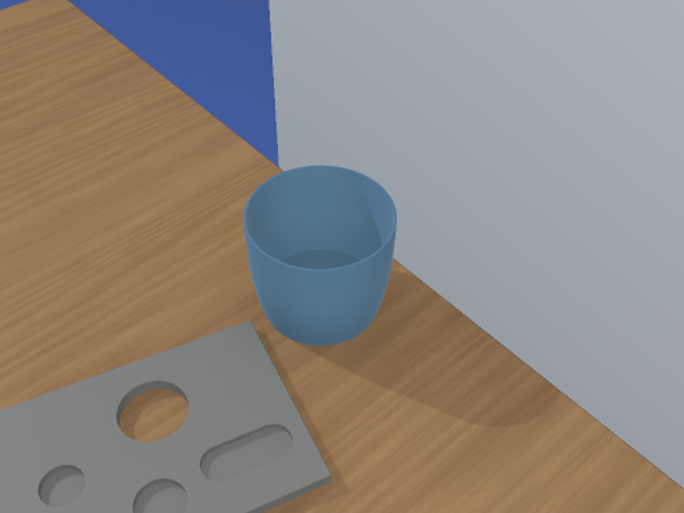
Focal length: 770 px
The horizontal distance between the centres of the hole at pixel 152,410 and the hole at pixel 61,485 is 6.5 cm.
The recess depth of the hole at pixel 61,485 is 0.5 cm.
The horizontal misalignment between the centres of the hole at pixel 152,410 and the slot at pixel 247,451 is 6.5 cm.
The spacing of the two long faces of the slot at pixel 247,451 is 2.4 cm.
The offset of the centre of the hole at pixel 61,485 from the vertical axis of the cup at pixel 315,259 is 20.4 cm.
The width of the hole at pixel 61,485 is 2.5 cm.
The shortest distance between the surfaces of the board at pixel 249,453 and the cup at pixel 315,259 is 1.1 cm.
